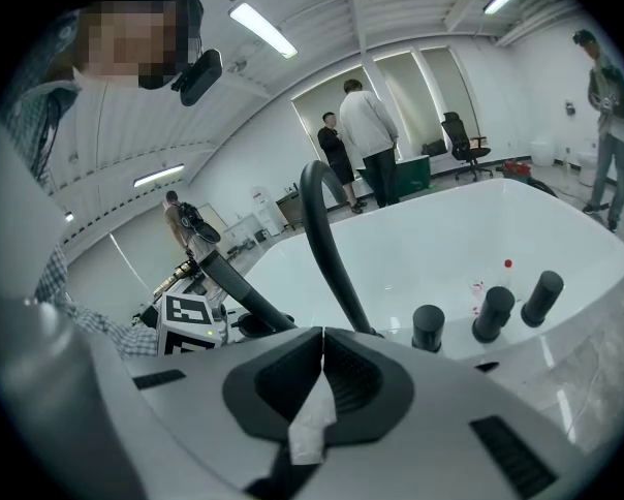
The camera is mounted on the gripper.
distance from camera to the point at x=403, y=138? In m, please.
About 2.33 metres.
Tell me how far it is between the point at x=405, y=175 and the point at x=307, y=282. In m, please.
About 2.36 metres.
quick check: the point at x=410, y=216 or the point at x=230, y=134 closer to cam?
The point at x=410, y=216.
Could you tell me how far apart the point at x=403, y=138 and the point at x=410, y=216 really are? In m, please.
About 2.85 metres.
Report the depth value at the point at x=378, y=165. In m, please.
About 1.76 metres.
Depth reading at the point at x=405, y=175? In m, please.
About 2.13 metres.
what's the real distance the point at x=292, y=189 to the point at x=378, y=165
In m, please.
About 2.23 metres.
